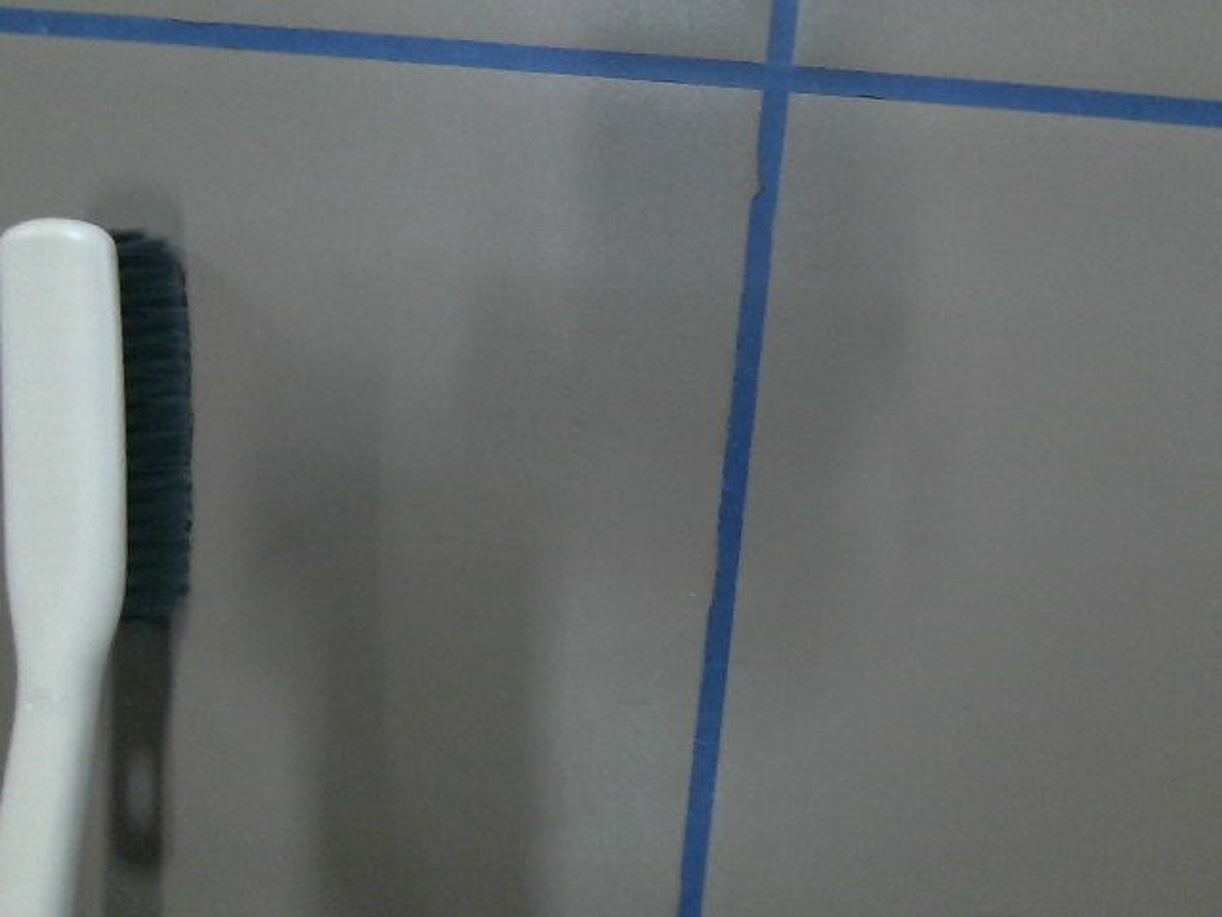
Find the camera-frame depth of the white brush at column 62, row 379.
The white brush at column 62, row 379 sits about 31.3cm away.
